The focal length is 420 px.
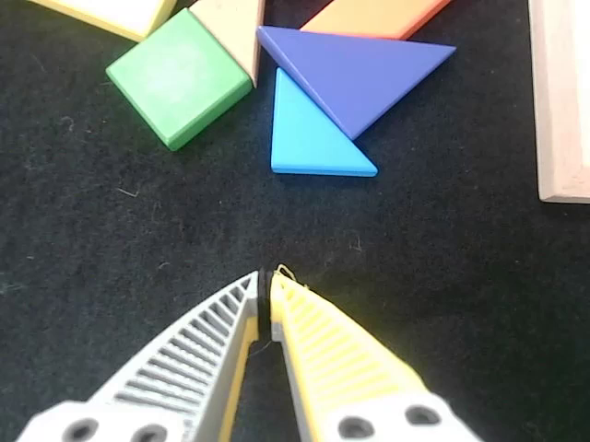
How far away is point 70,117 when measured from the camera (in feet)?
0.489

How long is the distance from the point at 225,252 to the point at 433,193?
72mm

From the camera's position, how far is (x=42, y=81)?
0.497 ft

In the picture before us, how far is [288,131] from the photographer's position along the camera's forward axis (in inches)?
5.53

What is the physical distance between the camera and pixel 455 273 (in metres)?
0.137

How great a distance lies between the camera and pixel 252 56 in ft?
0.478

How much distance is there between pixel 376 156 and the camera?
141 mm

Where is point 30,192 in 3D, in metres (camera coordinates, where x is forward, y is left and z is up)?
(0.143, 0.087, 0.008)

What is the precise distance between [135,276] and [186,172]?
0.039 meters

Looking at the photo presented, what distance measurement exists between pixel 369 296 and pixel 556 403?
0.222 feet

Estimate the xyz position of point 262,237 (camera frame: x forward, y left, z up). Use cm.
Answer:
(13.8, 0.8, -0.7)

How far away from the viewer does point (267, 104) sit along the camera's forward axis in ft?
0.478

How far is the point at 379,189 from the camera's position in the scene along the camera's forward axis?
0.140m

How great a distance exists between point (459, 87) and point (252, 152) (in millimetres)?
75

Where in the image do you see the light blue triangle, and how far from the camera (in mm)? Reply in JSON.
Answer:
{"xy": [313, 138], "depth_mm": 140}

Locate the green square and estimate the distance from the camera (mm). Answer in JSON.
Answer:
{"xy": [180, 75], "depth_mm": 145}
